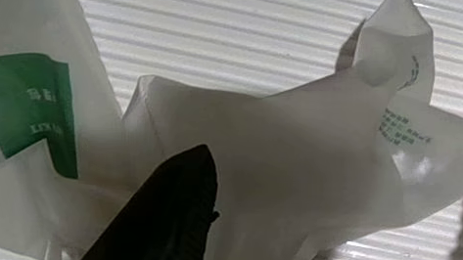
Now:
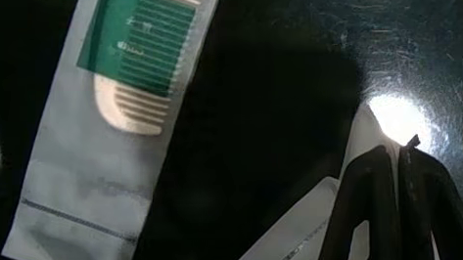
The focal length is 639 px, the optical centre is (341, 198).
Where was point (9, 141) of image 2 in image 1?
out of view
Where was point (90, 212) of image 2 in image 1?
out of view
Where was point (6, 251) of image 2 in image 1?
out of view
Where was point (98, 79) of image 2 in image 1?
out of view
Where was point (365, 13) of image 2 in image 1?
out of view
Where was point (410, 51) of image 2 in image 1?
out of view
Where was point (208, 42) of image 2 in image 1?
out of view
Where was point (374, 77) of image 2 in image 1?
out of view
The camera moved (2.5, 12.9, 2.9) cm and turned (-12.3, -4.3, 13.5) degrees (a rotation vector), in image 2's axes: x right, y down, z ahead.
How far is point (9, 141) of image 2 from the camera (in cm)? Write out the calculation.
In image 1: out of view, so can't triangulate
Depth by eye ≈ 19.5 cm
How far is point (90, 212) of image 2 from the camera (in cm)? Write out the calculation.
In image 1: out of view, so can't triangulate
Depth by eye ≈ 19.6 cm
